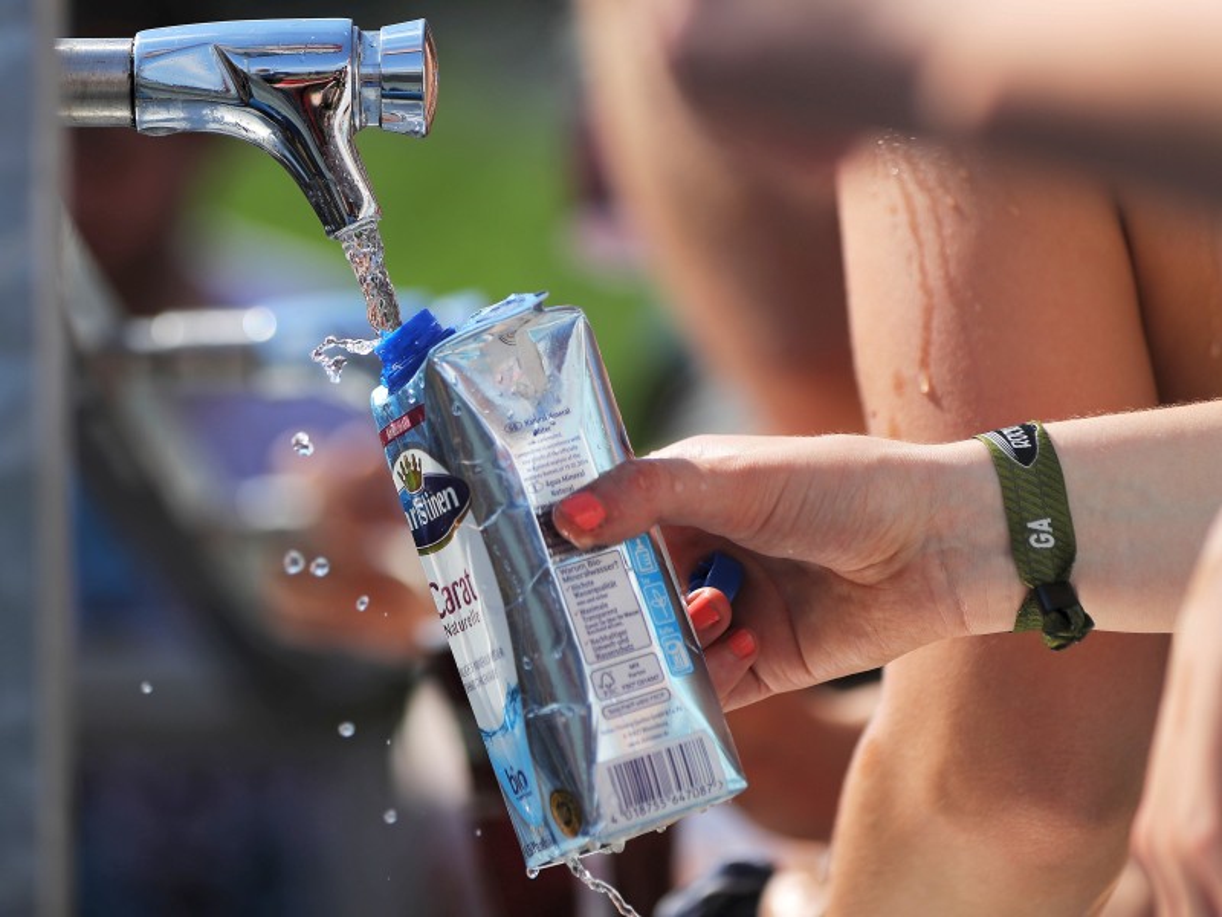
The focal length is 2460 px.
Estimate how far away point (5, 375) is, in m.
0.651
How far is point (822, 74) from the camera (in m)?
0.556
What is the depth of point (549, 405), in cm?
66.2
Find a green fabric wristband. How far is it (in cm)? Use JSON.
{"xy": [1037, 531], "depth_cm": 72.3}
